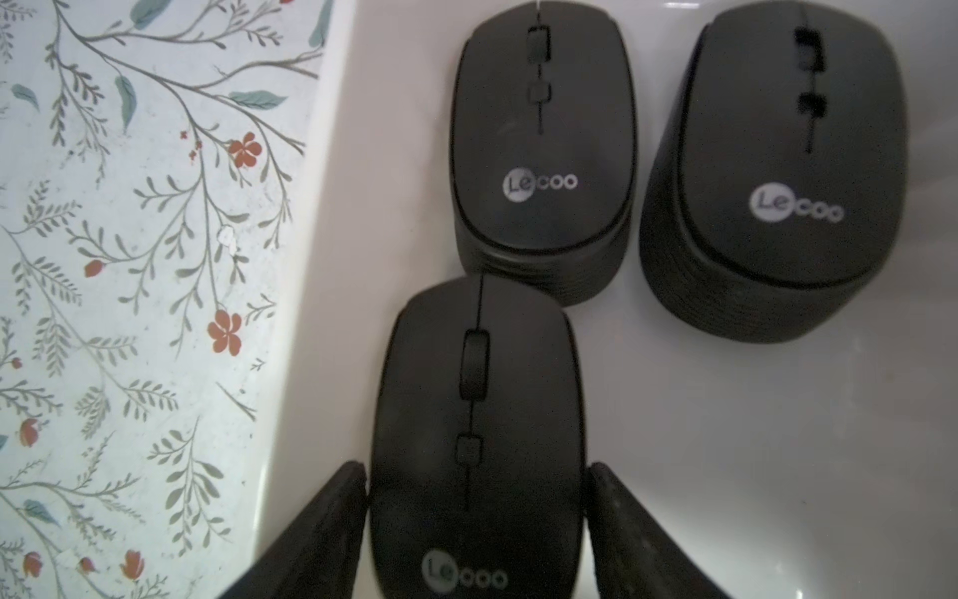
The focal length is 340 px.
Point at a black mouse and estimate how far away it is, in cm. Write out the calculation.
Pixel: (544, 103)
Edge pixels: (449, 149), (636, 156)
Span in pixels = √((636 − 449)² + (156 − 149)²) = 187 px
Physical span ≈ 5.6 cm
Distance from the camera = focal length × physical span / span in pixels = 340 × 5.6 / 187 = 10.2 cm
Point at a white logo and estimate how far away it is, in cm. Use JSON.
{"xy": [773, 202], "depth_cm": 9.0}
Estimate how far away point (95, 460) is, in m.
0.15
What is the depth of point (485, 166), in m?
0.10
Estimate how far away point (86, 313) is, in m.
0.16
